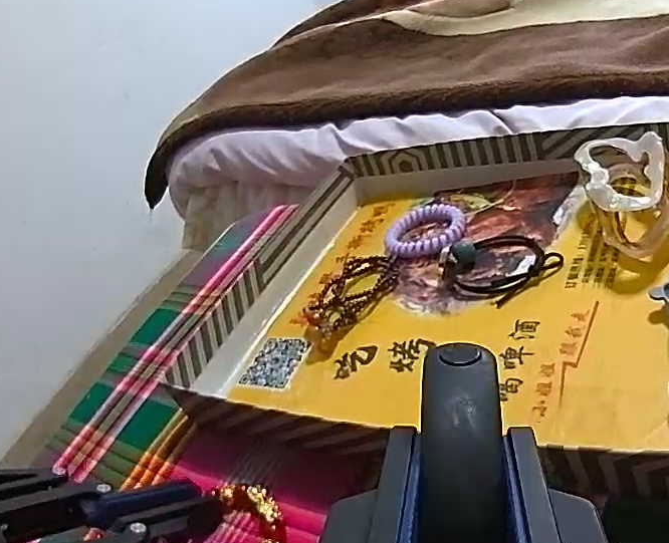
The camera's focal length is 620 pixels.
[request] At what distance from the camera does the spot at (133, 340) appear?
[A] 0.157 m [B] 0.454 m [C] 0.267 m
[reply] [B] 0.454 m
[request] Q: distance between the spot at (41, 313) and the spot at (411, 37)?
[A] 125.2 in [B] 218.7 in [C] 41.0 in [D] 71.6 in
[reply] [C] 41.0 in
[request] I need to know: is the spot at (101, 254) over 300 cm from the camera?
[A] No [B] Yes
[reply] [A] No
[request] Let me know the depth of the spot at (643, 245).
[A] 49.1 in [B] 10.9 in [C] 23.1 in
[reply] [B] 10.9 in
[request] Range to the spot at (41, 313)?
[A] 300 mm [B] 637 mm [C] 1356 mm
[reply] [C] 1356 mm
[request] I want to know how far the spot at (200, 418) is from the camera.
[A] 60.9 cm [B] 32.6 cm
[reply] [B] 32.6 cm
